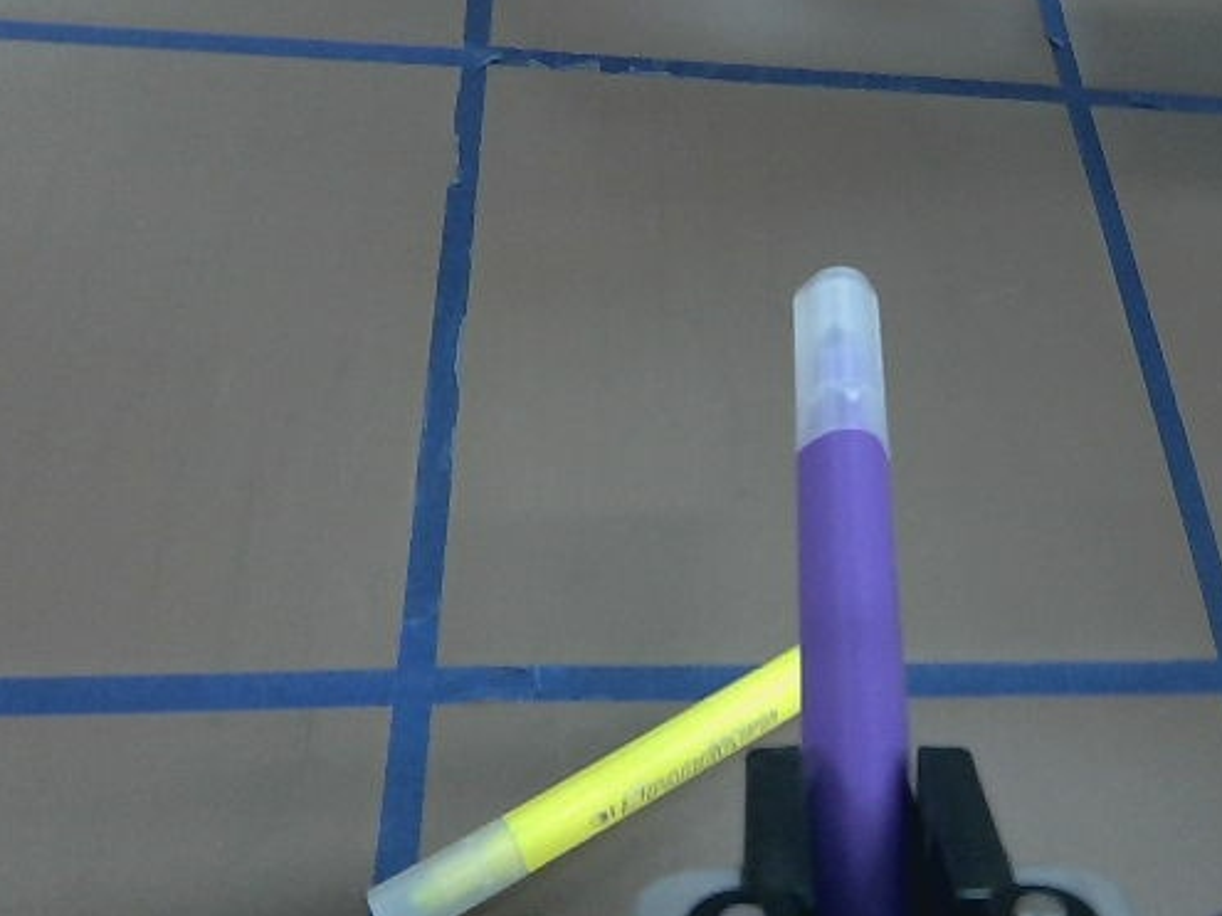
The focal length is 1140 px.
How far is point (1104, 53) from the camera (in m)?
0.495
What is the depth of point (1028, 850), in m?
0.316
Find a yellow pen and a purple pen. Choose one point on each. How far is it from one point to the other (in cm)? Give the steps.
Yellow pen: at (485, 862), depth ≈ 28.4 cm
Purple pen: at (852, 660), depth ≈ 15.8 cm
Difference in the image plane ≈ 11.4 cm
Depth difference = 28.4 − 15.8 = 12.6 cm
Straight-line distance = √(difference in the image plane² + depth difference²) = √(11.4² + 12.6²) = 17.0 cm
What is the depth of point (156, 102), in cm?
39.8
